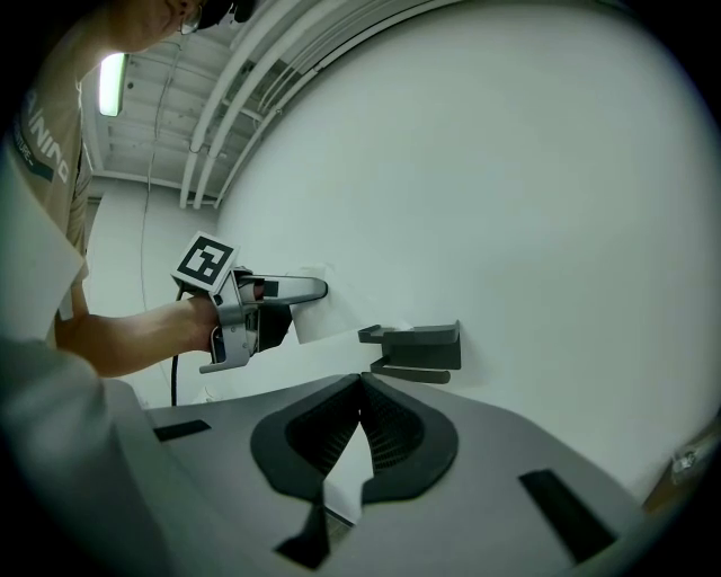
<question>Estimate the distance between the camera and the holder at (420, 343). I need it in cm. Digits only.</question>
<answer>23.4</answer>
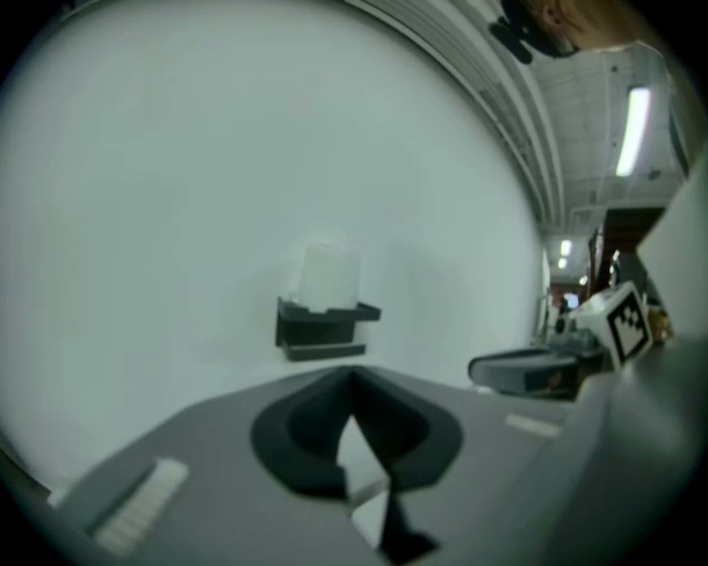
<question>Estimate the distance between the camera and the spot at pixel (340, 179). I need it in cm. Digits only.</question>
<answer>34.2</answer>
